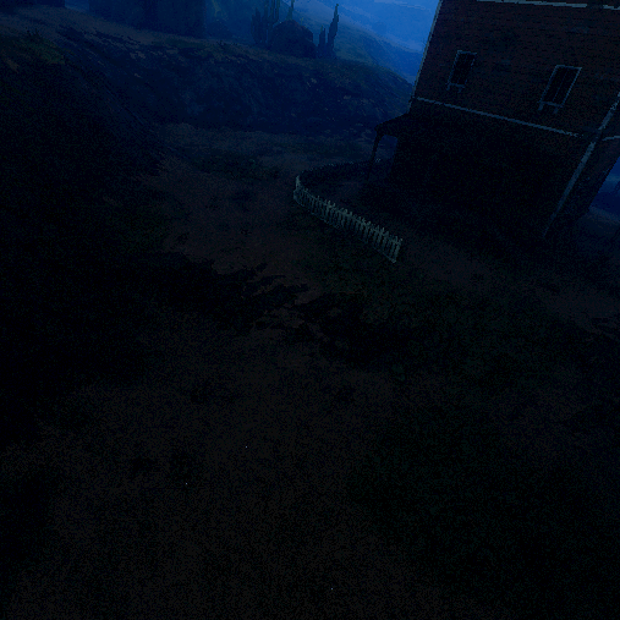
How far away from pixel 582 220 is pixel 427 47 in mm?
14414

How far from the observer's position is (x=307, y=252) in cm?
1441

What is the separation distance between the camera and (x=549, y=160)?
1633 cm

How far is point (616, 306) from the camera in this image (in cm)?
1561

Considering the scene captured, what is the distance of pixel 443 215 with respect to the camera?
1800 cm

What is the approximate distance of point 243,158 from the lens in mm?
23991

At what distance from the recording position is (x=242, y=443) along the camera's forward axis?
10057 mm

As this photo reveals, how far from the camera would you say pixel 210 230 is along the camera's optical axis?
15.2 m

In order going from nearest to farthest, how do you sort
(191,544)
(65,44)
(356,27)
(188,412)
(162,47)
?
(191,544)
(188,412)
(65,44)
(162,47)
(356,27)

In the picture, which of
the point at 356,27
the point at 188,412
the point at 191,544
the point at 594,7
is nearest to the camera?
the point at 191,544

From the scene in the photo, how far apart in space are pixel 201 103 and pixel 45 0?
54.3ft

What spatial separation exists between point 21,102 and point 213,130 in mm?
16621

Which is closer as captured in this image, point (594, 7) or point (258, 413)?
point (258, 413)

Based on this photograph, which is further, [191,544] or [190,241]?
[190,241]

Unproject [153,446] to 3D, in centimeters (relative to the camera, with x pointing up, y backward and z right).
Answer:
(-330, -946, -385)

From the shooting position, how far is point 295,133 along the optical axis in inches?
1260

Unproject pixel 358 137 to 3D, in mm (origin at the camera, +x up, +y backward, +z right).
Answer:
(14839, -33024, 4049)

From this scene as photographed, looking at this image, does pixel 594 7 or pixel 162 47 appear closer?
pixel 594 7

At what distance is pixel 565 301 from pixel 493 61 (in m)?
10.2

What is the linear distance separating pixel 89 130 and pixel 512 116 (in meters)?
17.8

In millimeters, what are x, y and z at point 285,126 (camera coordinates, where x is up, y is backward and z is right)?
(15584, -32048, -2180)

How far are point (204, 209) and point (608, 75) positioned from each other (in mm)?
15859

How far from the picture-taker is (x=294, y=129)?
32.2m
